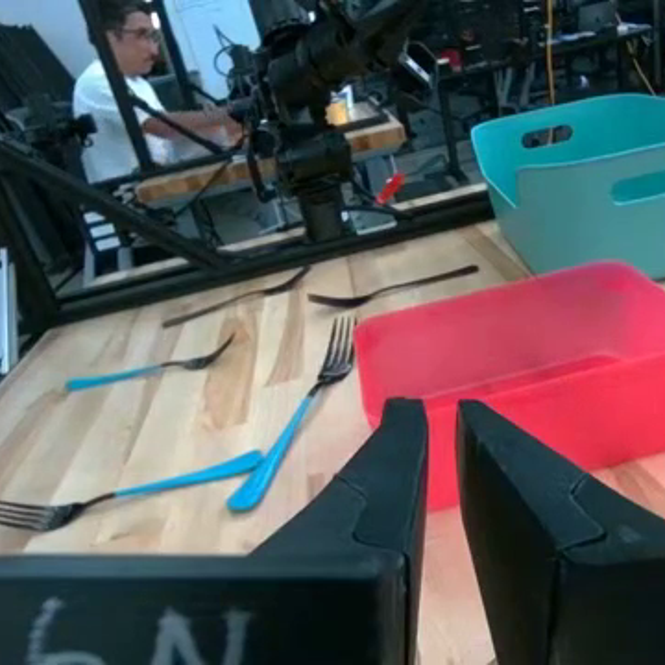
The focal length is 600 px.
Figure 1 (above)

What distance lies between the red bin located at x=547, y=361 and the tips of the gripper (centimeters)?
Approx. 32.8 centimeters.
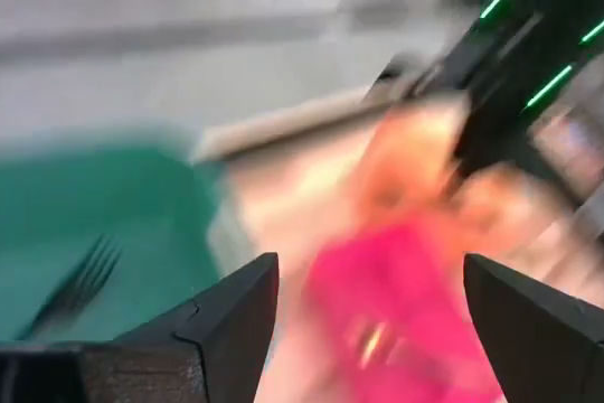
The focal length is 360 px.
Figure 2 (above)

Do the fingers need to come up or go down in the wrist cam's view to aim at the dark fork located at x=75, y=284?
Down.
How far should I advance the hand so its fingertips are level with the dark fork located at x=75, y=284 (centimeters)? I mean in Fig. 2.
Approx. 14.6 centimeters.
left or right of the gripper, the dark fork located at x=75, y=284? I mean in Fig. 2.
Left.
